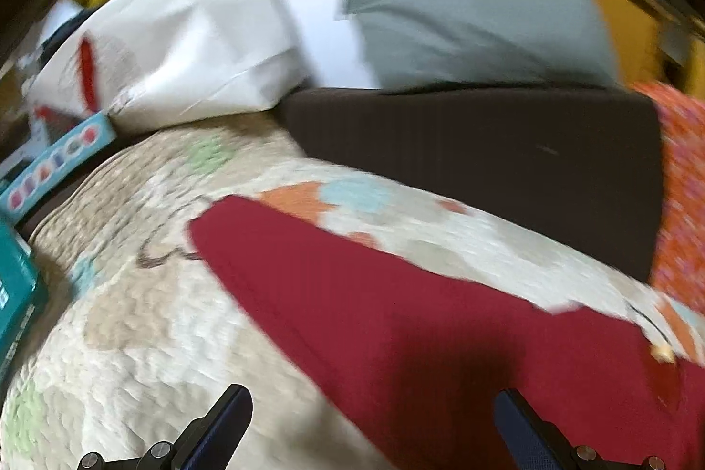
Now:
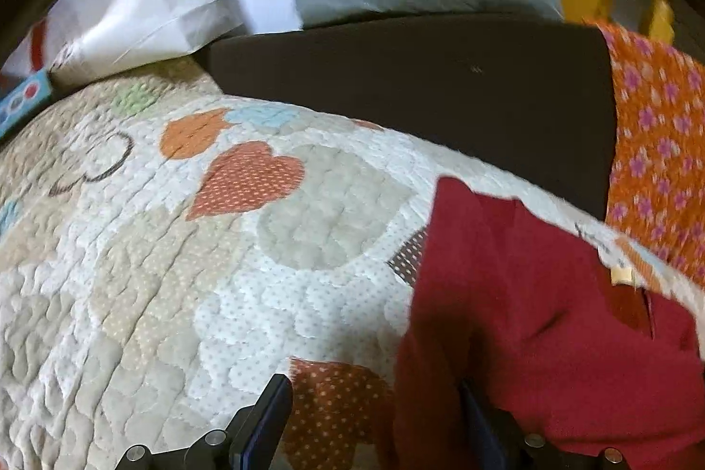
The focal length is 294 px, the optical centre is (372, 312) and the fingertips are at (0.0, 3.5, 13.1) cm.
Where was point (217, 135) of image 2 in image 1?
[318, 218]
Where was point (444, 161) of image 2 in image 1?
[523, 251]
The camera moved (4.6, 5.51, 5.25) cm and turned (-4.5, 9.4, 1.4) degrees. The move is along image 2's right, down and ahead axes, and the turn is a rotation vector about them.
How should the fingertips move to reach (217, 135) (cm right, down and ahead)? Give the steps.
In image 1: (318, 218)
Lens distortion: too large to triangulate
Depth by eye ≈ 21.7 cm
Right of the camera ≈ -15.0 cm
Down from the camera ≈ -17.1 cm
From the fingertips = (right, down, depth) − fingertips = (-15.0, -17.1, 21.7) − (0.0, 3.5, 13.1) = (-15.0, -20.6, 8.6) cm
Between the fingers? no
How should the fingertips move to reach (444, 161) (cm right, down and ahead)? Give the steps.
In image 1: (523, 251)
Lens distortion: too large to triangulate
Depth by eye ≈ 26.2 cm
Right of the camera ≈ 7.2 cm
Down from the camera ≈ -15.2 cm
From the fingertips = (right, down, depth) − fingertips = (7.2, -15.2, 26.2) − (0.0, 3.5, 13.1) = (7.2, -18.7, 13.1) cm
Between the fingers? no
